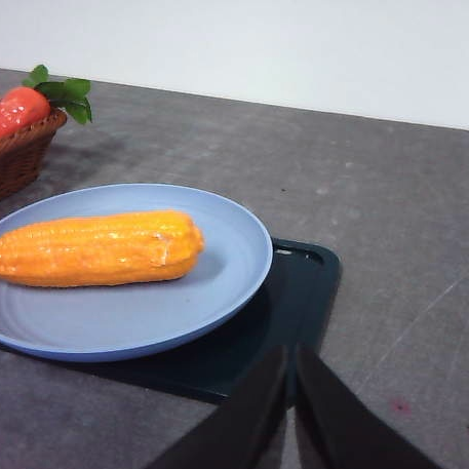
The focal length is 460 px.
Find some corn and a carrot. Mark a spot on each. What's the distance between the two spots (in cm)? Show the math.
Corn: pixel (155, 245), depth ~ 29.3 cm
Carrot: pixel (26, 105), depth ~ 41.7 cm
Difference across the image ~ 19.7 cm
Depth difference = 41.7 - 29.3 = 12.4 cm
Total distance = sqrt(difference across the image**2 + depth difference**2) = sqrt(19.7**2 + 12.4**2) = 23.3 cm
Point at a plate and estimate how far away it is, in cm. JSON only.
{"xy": [130, 320], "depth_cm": 29.0}
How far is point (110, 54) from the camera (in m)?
0.755
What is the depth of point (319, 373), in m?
0.100
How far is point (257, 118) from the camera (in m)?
0.670
